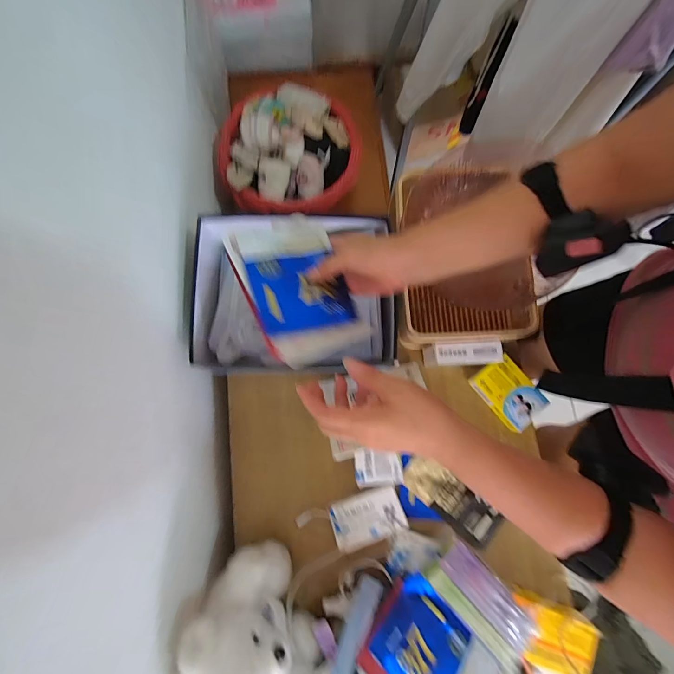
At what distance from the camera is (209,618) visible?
1.232 feet

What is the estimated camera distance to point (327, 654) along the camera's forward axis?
1.435 ft

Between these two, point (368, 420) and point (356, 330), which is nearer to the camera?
point (368, 420)

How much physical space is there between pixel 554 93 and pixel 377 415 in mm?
566

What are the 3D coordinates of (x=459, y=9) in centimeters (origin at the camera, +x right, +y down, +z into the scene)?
(24.6, -66.1, 68.6)

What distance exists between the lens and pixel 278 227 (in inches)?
17.18

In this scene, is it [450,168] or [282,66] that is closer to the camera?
[450,168]

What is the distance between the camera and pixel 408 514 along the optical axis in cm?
52.9

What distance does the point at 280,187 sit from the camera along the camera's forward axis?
663 millimetres

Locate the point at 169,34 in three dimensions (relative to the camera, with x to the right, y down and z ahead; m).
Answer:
(-0.358, -0.647, 0.726)

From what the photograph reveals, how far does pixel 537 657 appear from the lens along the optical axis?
1.548 ft

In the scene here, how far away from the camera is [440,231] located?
13.78 inches

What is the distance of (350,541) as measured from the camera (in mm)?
511

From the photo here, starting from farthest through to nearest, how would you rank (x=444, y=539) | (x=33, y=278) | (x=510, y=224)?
(x=33, y=278) > (x=444, y=539) > (x=510, y=224)

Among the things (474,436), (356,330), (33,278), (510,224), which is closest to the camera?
(474,436)

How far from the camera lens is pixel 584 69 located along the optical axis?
1.542 ft

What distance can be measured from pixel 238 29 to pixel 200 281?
62.5cm

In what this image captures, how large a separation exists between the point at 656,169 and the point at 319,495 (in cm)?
55.5

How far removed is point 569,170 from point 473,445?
25.2cm

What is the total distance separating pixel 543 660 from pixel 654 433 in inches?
14.98

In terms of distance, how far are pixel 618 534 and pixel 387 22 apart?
171.6cm

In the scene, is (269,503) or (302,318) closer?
(302,318)

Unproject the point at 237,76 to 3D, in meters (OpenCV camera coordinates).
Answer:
(-0.245, -0.642, 0.838)
